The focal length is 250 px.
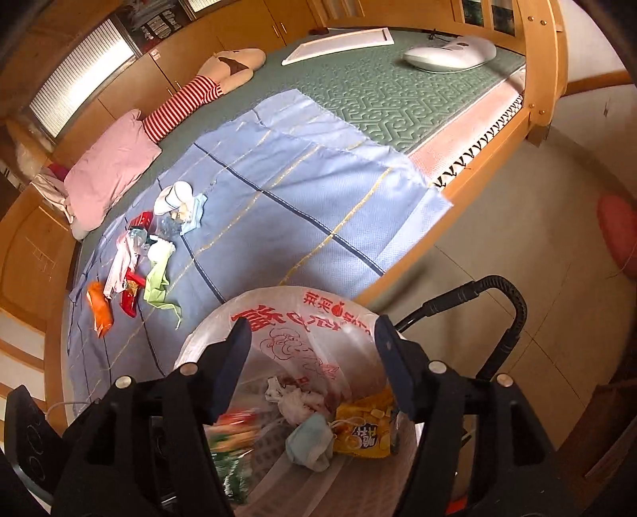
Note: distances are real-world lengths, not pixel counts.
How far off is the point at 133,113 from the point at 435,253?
1.40 m

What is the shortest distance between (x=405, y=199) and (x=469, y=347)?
18.77 inches

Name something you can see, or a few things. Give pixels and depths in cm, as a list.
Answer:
- crumpled blue mask (311, 442): 24.5 cm
- yellow chip bag (362, 434): 25.7 cm

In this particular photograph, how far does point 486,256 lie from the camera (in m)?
0.60

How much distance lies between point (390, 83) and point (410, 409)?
2.136 ft

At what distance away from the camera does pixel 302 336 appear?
0.24 meters

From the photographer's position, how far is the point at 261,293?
0.691ft

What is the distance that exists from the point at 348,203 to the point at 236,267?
18.2cm

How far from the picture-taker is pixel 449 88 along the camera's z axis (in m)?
0.41

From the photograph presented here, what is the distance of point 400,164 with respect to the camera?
324mm

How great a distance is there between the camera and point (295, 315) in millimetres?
210

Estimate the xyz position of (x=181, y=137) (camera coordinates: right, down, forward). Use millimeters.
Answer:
(-525, -476, 772)

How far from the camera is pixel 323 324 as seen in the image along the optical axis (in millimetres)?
205

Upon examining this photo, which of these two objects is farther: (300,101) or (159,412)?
(300,101)

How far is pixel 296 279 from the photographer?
11.83 inches

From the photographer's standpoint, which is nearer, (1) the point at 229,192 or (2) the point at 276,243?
(2) the point at 276,243

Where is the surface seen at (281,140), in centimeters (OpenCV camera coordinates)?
(-7.0, -24.2, 46.1)

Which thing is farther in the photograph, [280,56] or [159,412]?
[280,56]
